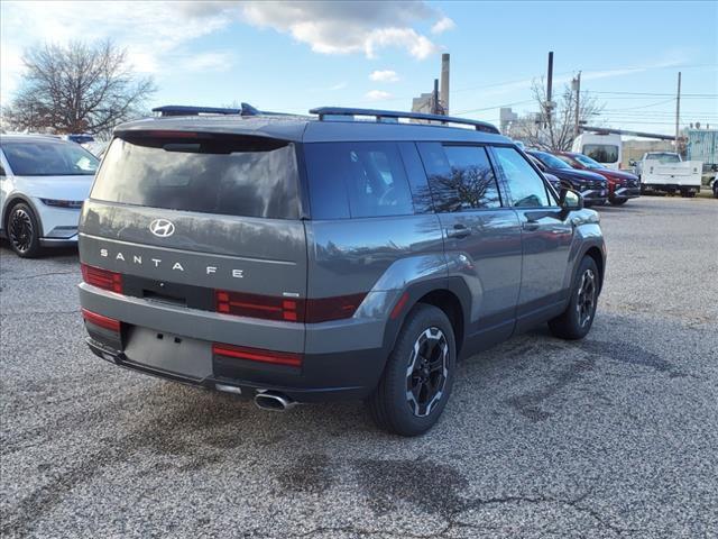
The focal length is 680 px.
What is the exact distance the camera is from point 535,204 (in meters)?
5.22

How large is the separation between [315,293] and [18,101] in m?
49.3

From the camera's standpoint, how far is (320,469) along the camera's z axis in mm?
3525

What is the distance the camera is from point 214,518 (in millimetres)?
3057

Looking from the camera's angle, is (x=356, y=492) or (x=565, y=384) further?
(x=565, y=384)

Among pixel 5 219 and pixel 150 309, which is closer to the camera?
pixel 150 309

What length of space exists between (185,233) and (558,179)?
1654 centimetres

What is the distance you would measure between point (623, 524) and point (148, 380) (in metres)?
3.18

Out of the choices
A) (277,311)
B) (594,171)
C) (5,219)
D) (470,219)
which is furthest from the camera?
(594,171)

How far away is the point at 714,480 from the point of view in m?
3.49

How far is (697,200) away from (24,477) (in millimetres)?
29878

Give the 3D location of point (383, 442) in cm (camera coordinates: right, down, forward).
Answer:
(14, 98, 386)

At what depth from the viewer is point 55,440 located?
381 cm

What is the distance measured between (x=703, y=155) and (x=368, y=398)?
157 ft

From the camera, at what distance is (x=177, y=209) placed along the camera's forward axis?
3.55m

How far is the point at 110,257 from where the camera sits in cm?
379

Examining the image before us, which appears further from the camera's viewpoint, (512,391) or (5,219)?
(5,219)

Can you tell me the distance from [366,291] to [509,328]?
1785 mm

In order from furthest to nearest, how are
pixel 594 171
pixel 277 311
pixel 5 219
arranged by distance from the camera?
pixel 594 171 → pixel 5 219 → pixel 277 311

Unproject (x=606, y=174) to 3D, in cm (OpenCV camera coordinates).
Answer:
(808, -310, 2225)

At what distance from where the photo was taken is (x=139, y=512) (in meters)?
3.09

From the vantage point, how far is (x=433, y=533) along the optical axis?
2.95 m

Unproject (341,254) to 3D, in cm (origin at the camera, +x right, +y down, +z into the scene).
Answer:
(-8, -7, 331)
